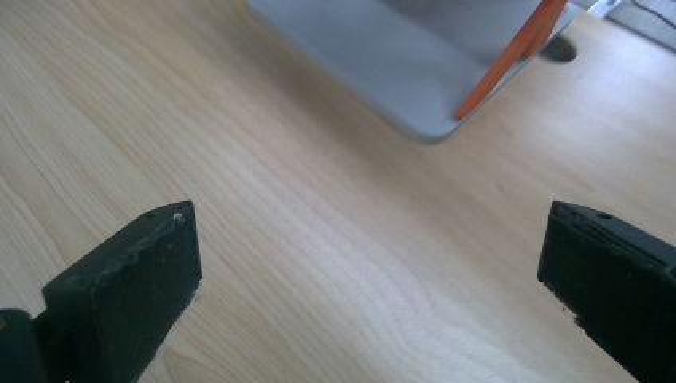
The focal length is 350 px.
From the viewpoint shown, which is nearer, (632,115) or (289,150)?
(289,150)

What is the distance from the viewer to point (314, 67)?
0.305m

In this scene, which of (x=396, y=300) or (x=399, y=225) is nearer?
(x=396, y=300)

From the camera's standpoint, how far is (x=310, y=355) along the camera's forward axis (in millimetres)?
200

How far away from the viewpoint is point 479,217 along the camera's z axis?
0.247 meters

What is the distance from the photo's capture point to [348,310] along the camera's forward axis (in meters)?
0.212

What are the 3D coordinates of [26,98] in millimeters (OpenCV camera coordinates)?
(-245, -73, 271)

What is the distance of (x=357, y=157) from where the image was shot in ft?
0.866

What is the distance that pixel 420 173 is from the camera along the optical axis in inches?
10.28

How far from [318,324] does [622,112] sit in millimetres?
318

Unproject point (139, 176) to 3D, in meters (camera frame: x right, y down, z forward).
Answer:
(-0.141, -0.010, 0.245)

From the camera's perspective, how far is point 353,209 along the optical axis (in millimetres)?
243

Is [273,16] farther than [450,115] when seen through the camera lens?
Yes

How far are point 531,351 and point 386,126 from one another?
18.2 centimetres

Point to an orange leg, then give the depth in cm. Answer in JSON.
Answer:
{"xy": [510, 55], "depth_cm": 24.3}

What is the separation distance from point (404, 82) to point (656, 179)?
0.214 meters

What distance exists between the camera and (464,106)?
264 millimetres

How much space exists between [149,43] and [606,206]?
40.0cm
